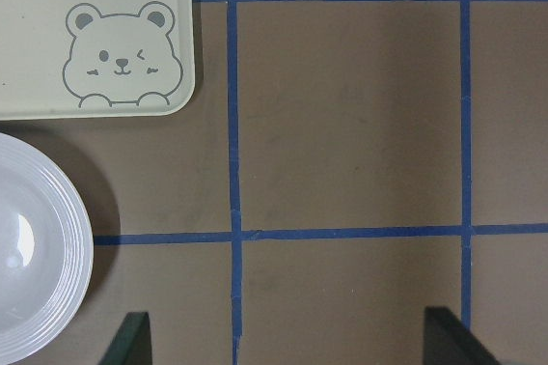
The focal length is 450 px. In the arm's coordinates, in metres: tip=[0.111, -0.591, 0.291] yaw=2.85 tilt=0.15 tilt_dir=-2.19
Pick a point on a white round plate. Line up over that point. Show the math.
White round plate: at (15, 234)
Spot straight below the gripper: (250, 223)
Offset right in the image ~ -0.230 m
Offset up in the image ~ -0.002 m
Image right, in the arm's axes = (cos(yaw), sin(yaw)) = (cos(2.85), sin(2.85)) = (-0.958, 0.287)
Image up, in the arm's axes = (-sin(yaw), cos(yaw)) = (-0.287, -0.958)
Move = offset right * image right + offset up * image up = -0.230 * (-0.958, 0.287) + (-0.002) * (-0.287, -0.958) = (0.221, -0.064) m
Target = tip + move = (0.111, -0.591) + (0.221, -0.064) = (0.332, -0.655) m
Distance to move = sqrt(0.221**2 + (-0.064)**2) = 0.230 m
Lined up before moving (within 0.02 m)? 0.230 >= 0.02, so no
